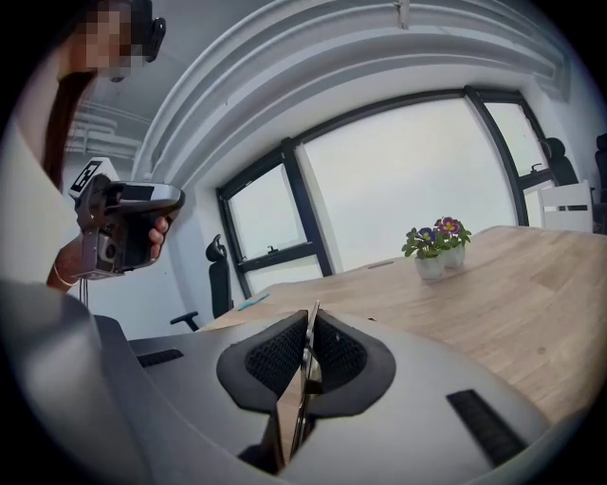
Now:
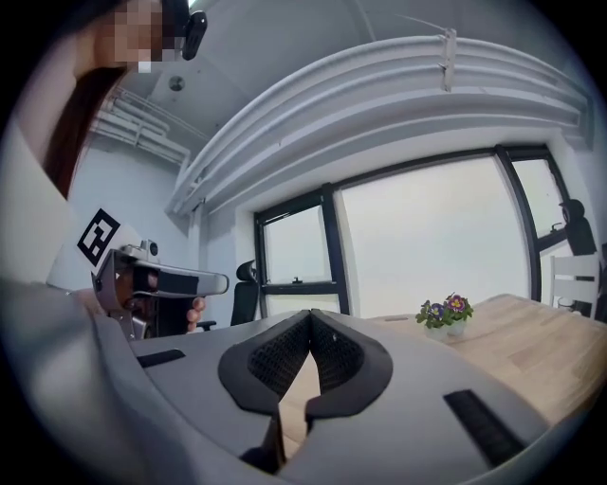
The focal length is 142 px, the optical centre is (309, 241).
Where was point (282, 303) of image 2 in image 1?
[262, 278]
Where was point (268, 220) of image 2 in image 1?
[232, 192]
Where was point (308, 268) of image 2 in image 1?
[281, 234]
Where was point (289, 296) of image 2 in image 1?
[268, 268]
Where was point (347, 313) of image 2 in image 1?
[329, 274]
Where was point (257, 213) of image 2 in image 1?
[219, 188]
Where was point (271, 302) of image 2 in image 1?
[251, 279]
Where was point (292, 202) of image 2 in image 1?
[253, 167]
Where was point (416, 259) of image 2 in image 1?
[394, 203]
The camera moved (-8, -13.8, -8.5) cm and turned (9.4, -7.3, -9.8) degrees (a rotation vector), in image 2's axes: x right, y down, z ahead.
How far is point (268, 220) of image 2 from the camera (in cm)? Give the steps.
In image 1: (232, 192)
Lens distortion: too large to triangulate
Depth by eye ≈ 154.5 cm
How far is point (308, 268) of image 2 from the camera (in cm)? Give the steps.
In image 1: (281, 234)
Lens distortion: small
Corrected for the turn = (281, 234) rotated by (-9.4, 7.3, 9.8) degrees = (299, 254)
Disparity in y = 254 − 268 = -14 px
Pixels from centre = 254 − 241 = 13 px
Depth = (focal length × move down − pixels from centre × move ahead) ÷ disparity = (142 × (-13.8) − 13 × (-8.5)) ÷ (-14) = (-1959.6 − (-110.5)) ÷ (-14) = -1849.1 ÷ (-14) = 132.1 cm
